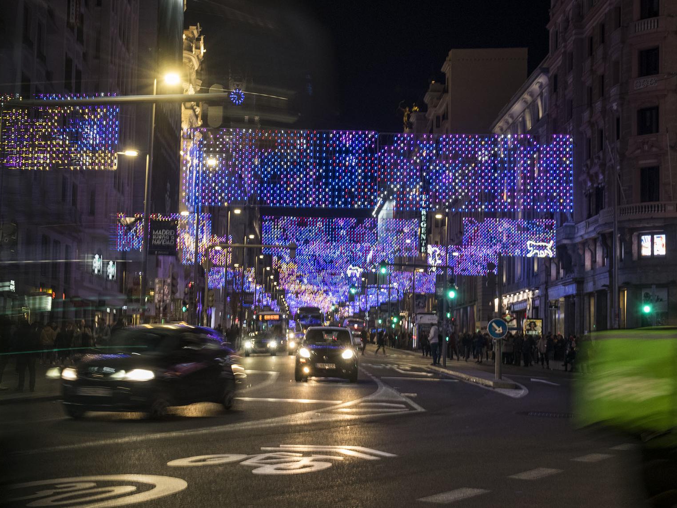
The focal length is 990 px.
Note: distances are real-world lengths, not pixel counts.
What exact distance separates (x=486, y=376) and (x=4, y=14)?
21493 millimetres

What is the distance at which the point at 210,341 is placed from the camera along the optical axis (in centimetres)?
1790

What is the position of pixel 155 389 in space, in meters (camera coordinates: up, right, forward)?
(-2.13, -2.89, 15.60)

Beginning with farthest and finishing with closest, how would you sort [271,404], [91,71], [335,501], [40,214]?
[91,71], [40,214], [271,404], [335,501]

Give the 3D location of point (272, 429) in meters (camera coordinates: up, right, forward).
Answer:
(-2.58, -0.98, 14.58)

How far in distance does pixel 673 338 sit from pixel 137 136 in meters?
62.9

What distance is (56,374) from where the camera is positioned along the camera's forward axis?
23.0 m

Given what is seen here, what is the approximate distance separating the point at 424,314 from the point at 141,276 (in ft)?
103

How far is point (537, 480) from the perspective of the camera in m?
9.91

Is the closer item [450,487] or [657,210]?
[450,487]

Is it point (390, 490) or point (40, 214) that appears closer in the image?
point (390, 490)

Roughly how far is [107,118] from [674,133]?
93.0 ft

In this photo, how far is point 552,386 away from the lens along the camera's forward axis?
3097 centimetres

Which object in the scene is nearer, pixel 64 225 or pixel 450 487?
pixel 450 487

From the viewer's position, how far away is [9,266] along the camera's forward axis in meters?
39.7

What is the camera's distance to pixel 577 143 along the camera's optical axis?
194 feet

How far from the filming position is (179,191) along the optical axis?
70593mm

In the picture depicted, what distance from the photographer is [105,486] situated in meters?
8.93

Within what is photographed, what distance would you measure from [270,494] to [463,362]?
148ft

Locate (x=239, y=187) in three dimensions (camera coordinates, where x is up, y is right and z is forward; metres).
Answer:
(2.33, -3.48, 34.70)

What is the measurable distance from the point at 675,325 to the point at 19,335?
60.0 feet

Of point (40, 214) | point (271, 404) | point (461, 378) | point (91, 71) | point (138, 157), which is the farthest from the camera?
point (138, 157)

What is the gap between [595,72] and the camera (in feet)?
185
